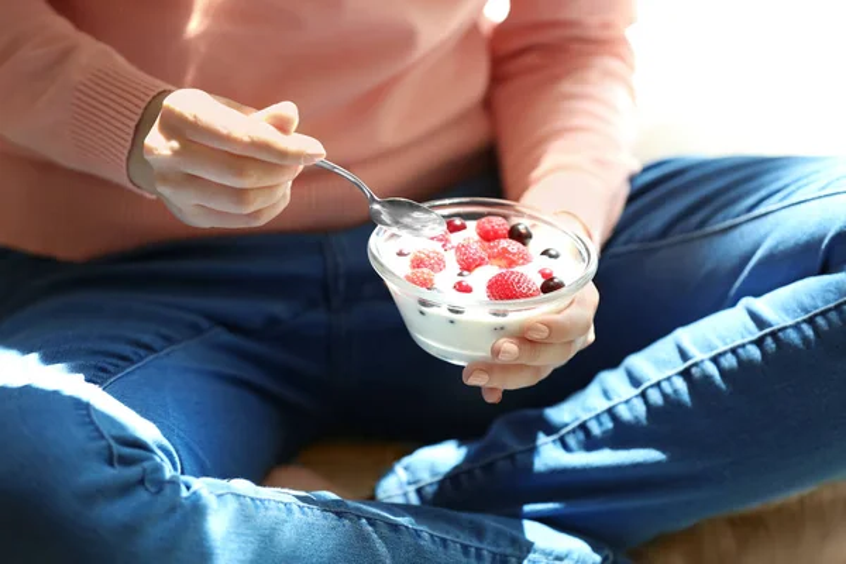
| the metal spoon at (395,209) camera range | 78.5 centimeters. |
| the raspberry at (511,286) - width | 2.6 centimeters. |
| the metal spoon at (395,209)–the raspberry at (511,286) distance | 9.2 centimeters. |
| the glass bowl at (478,313) width across | 10.6 centimeters. |
